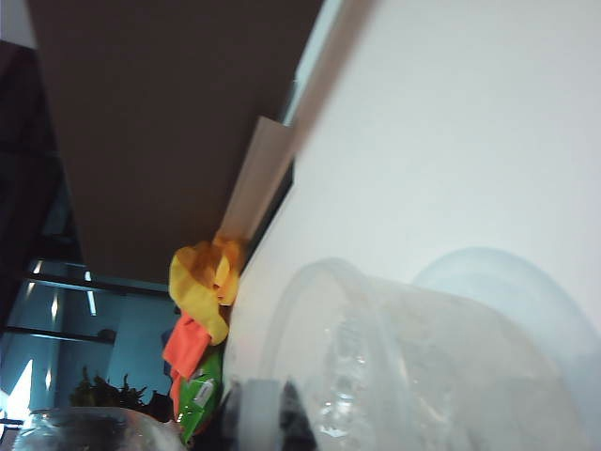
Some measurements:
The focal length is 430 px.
Work out which of point (337, 102) and point (66, 215) is closer to the camera. -> point (337, 102)
What's the camera depth reading for point (292, 76)? (in inches) Number only. -> 22.5
Tell me the distance between the camera and point (113, 212). (in inches) Number only. -> 34.3
Looking at this photo, is point (458, 98) or point (258, 246) farther from where the picture was taken? -> point (258, 246)
please estimate depth for point (212, 149)
(in inches) Number only. -> 27.6
